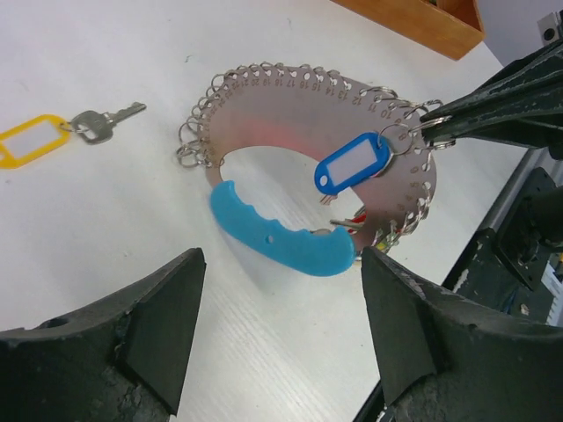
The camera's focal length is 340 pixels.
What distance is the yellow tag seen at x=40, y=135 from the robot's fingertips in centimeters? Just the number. 18.7
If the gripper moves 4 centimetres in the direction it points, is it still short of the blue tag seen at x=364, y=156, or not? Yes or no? Yes.
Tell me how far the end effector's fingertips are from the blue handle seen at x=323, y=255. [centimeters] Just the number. 6.0
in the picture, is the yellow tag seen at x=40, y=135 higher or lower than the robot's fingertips Higher.
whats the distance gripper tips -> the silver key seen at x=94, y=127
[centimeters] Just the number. 17.8
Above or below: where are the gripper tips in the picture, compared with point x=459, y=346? Above.
